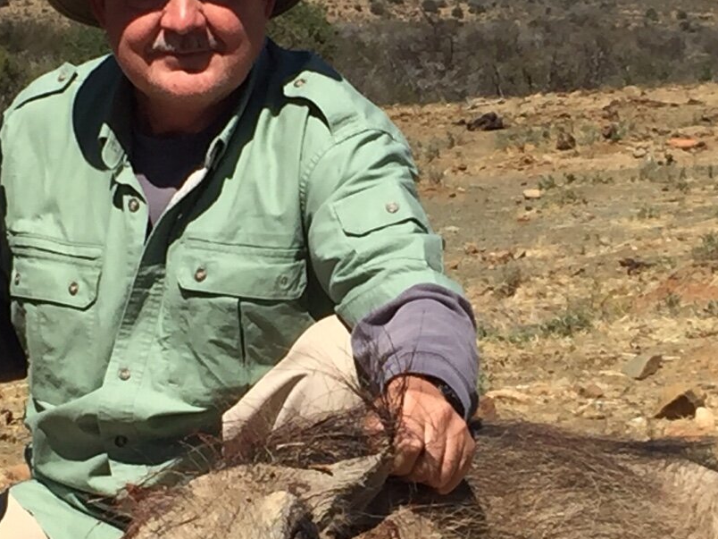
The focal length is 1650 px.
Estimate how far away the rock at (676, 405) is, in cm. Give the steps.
Edges: (655, 419), (699, 391)
Physical size ≈ 20.9 cm
Apparent size = √((699 − 655)² + (419 − 391)²) = 52 px
Depth = focal length × physical size / apparent size = 1650 × 20.9 / 52 = 663.2 cm
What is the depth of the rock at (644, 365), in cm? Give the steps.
Edges: (626, 375), (660, 355)
Physical size ≈ 18.5 cm
Apparent size = √((660 − 626)² + (375 − 355)²) = 39 px
Depth = focal length × physical size / apparent size = 1650 × 18.5 / 39 = 782.7 cm
